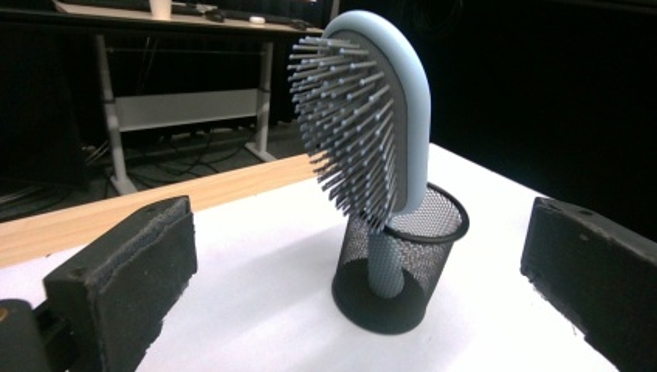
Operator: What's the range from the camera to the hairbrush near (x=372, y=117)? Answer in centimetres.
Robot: 14.3 cm.
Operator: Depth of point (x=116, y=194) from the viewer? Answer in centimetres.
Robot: 146.3 cm.
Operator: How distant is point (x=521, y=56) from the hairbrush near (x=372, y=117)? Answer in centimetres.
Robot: 130.7 cm.
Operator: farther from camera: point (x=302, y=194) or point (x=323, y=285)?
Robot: Point (x=302, y=194).
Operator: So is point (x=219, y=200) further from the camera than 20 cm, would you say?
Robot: Yes.
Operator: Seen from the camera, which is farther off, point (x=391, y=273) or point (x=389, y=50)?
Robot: Point (x=391, y=273).
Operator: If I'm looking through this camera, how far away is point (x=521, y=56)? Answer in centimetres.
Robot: 118.3 cm.
